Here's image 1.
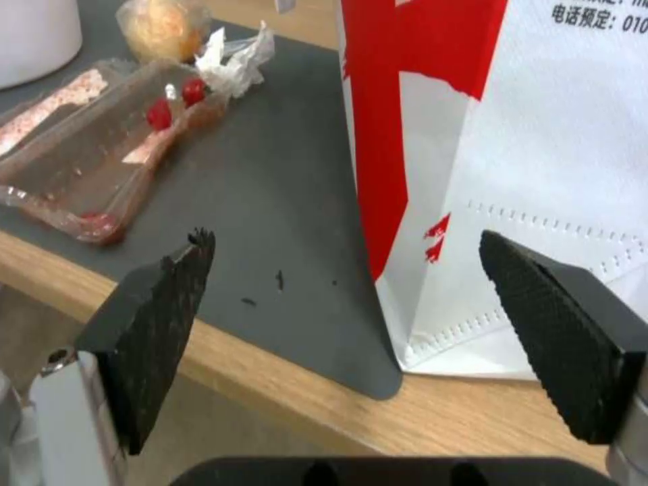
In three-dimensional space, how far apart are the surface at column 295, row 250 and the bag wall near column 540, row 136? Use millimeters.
They're about 173mm apart.
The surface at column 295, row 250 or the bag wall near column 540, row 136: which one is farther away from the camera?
The surface at column 295, row 250.
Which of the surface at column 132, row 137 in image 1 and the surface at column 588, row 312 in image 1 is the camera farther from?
I'd go with the surface at column 132, row 137 in image 1.
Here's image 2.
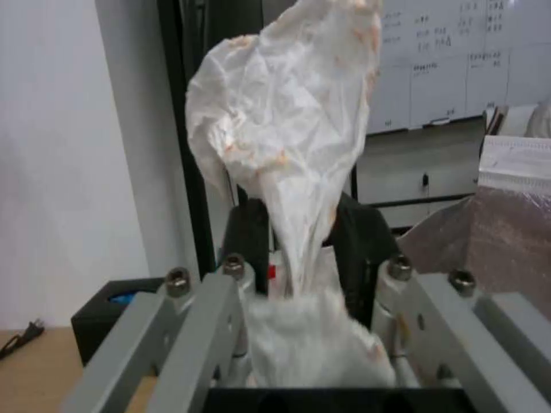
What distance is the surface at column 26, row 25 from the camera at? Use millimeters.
Approximately 561mm.
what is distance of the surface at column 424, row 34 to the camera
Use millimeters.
Approximately 2354mm.
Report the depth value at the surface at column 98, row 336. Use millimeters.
I'd estimate 550mm.
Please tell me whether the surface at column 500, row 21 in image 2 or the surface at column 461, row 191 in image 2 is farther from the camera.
The surface at column 461, row 191 in image 2, by depth.
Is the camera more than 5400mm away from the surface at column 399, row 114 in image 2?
No
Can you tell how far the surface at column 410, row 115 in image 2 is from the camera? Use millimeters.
Close to 2553mm.
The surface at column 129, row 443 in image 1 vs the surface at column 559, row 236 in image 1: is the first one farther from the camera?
No
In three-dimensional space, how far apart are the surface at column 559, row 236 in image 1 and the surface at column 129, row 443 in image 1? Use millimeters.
About 172mm, straight-line.
